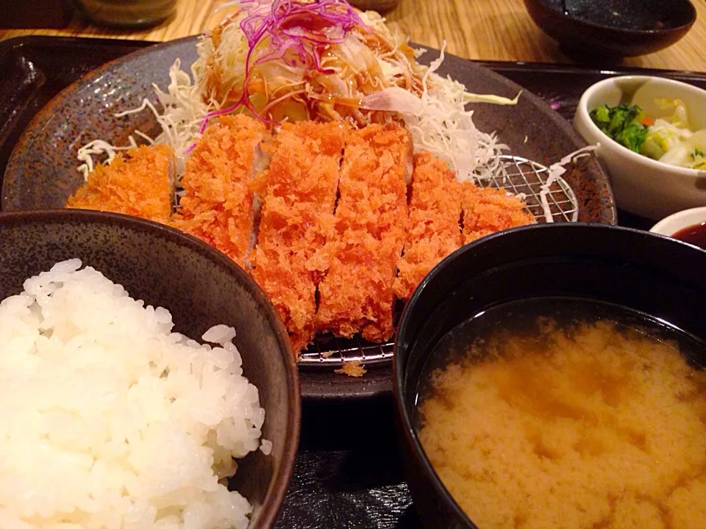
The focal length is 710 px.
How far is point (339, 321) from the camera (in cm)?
22.4
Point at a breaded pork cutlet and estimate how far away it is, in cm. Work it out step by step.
Position in the image: (298, 221)
Edges: (293, 349), (307, 122)
Apparent span = √((307 − 293)² + (349 − 122)²) = 227 px
Real span ≈ 7.6 cm
Depth = focal length × real span / apparent span = 710 × 7.6 / 227 = 23.8 cm
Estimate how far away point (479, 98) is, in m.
0.311
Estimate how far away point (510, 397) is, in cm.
17.1
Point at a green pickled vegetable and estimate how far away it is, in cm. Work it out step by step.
Position in the image: (621, 124)
Edges: (595, 109), (646, 138)
Apparent span = √((646 − 595)² + (138 − 109)²) = 59 px
Real span ≈ 2.4 cm
Depth = focal length × real span / apparent span = 710 × 2.4 / 59 = 28.9 cm
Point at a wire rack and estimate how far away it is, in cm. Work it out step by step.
Position in the image: (507, 179)
Edges: (301, 366), (560, 177)
Apparent span = √((560 − 301)² + (366 − 177)²) = 321 px
Real span ≈ 12.5 cm
Depth = focal length × real span / apparent span = 710 × 12.5 / 321 = 27.6 cm
